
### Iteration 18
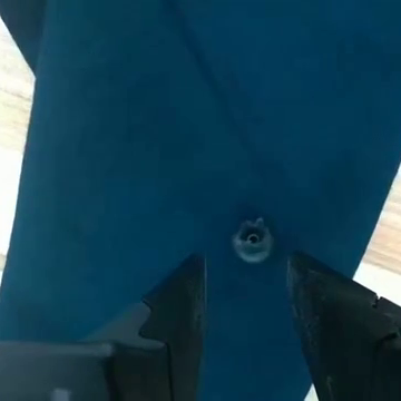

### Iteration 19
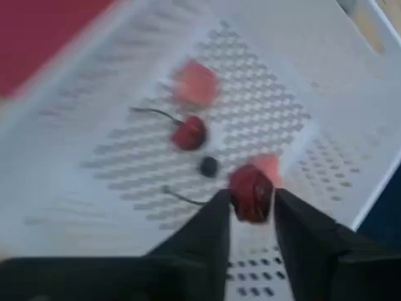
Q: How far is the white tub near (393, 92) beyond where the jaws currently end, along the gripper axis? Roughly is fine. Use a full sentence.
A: The fingertips would come level with the white tub near (393, 92) after a forward move of 9 cm.

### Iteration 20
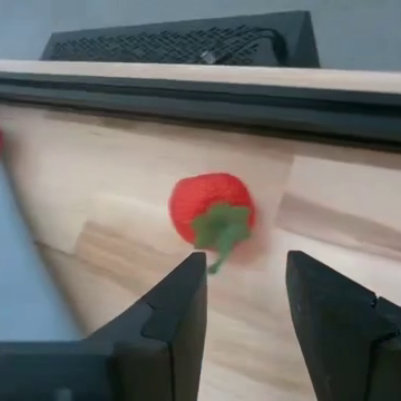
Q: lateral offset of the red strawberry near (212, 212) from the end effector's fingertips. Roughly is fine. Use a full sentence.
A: Relative to the jaws, the side-to-side position of the red strawberry near (212, 212) is 1 cm left.

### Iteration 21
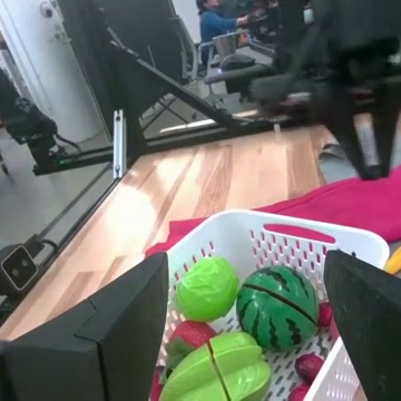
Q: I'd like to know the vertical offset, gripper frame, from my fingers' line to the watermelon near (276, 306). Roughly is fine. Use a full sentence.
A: The TCP, moving up or down in the tool frame to center on the watermelon near (276, 306), needs to go 10 cm down.
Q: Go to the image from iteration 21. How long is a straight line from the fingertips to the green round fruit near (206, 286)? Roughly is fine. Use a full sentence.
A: From the end effector fingertips to the green round fruit near (206, 286) it is 16 cm.
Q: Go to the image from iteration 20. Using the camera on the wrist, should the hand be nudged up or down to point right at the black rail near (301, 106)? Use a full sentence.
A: In the camera picture, the jaws need to travel toward the black rail near (301, 106) by going up.
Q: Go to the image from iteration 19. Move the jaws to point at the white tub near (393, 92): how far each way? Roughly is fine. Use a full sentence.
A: Pointing the fingers straight at the white tub near (393, 92) calls for a shift of 10 cm right and 3 cm up.
